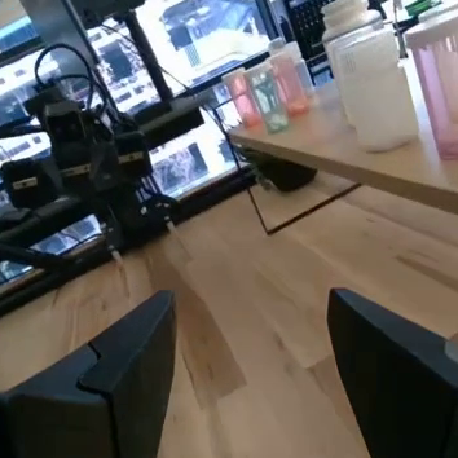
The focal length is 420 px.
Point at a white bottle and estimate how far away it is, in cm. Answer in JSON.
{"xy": [374, 79], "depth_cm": 22.5}
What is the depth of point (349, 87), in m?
0.237
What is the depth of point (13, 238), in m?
0.988
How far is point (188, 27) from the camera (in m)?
3.174
